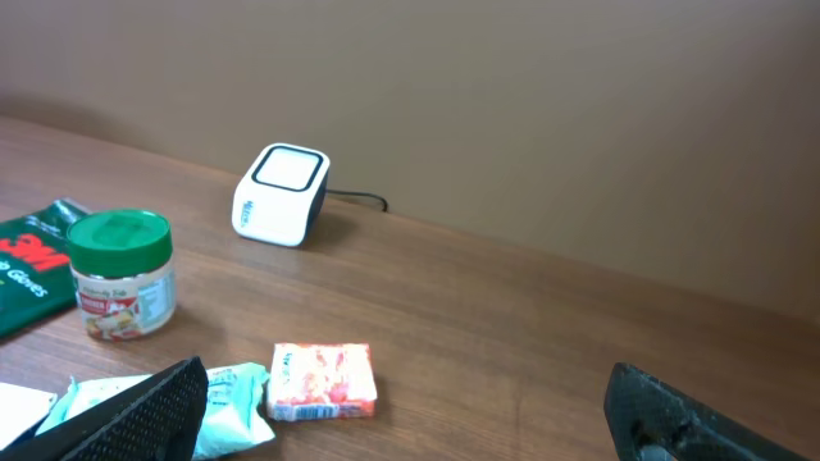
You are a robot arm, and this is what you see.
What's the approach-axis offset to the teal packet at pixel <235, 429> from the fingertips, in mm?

Still 95 mm.

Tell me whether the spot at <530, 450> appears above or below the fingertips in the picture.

In the picture, the spot at <530, 450> is below the fingertips.

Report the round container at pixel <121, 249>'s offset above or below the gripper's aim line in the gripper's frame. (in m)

You'd move 0.062 m down.

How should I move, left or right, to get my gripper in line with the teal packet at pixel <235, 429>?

I'm going with left.

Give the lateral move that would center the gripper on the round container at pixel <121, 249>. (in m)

Something like 0.201 m left.

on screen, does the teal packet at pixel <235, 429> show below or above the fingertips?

In the photo, the teal packet at pixel <235, 429> is below the fingertips.

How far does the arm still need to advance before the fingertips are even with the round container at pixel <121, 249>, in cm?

Estimated 18.4 cm.

